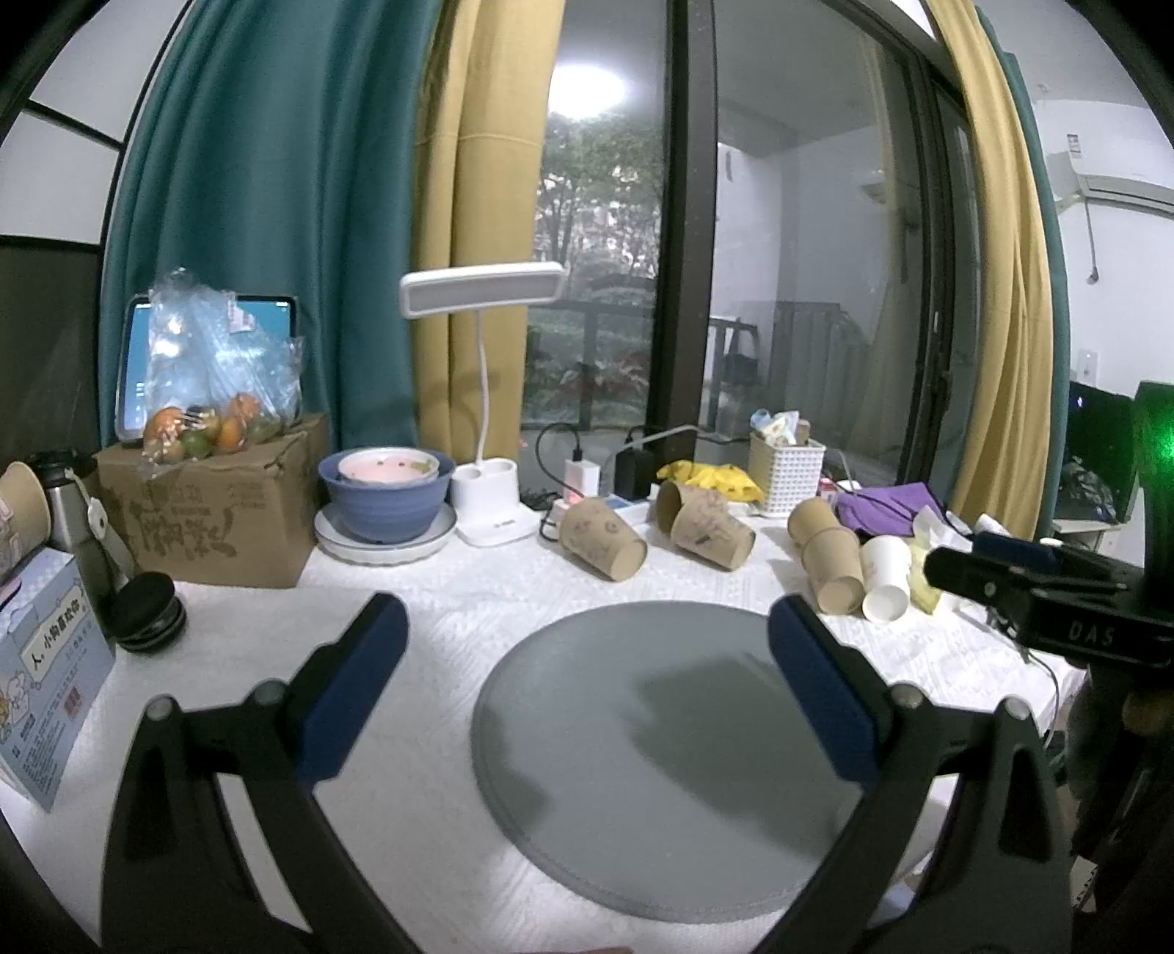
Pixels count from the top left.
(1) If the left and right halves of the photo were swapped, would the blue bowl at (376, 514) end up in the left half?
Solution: No.
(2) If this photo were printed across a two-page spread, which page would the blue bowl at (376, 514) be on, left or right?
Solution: Left.
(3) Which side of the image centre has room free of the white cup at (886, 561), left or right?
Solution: Left.
